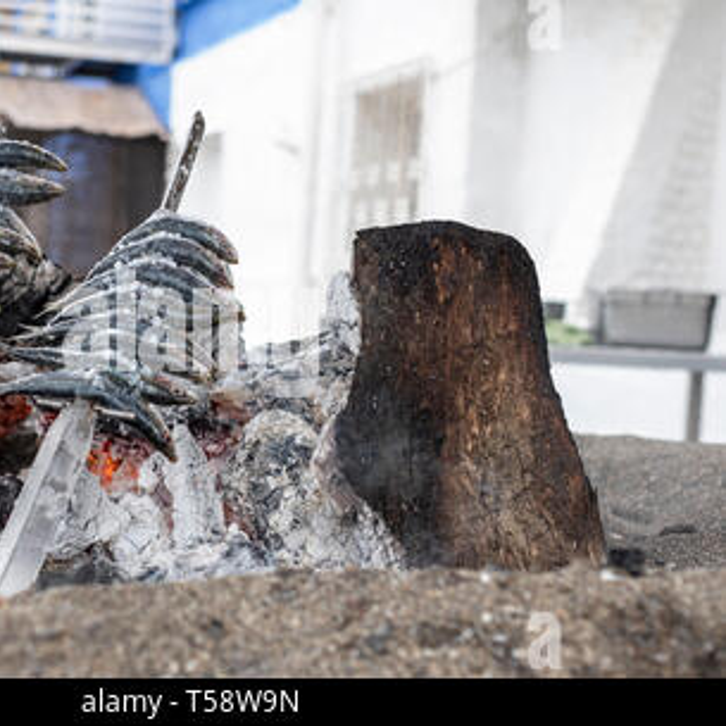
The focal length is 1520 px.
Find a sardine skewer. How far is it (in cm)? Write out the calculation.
Location: (58, 462)
Endpoints: (1, 596), (201, 115)
Span in the image = sqrt((201 - 1)^2 + (596 - 115)^2) = 521 px
Real span ≈ 43.3 cm
Distance = focal length * real span / span in the image = 1520 * 43.3 / 521 = 126.3 cm
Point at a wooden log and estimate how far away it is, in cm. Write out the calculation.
Location: (462, 405)
Endpoints: (410, 227), (508, 567)
Span in the image = sqrt((508 - 410)^2 + (567 - 227)^2) = 354 px
Real span ≈ 30.9 cm
Distance = focal length * real span / span in the image = 1520 * 30.9 / 354 = 132.7 cm
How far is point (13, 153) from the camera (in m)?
1.498
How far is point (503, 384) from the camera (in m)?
1.346
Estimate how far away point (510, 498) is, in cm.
131.2
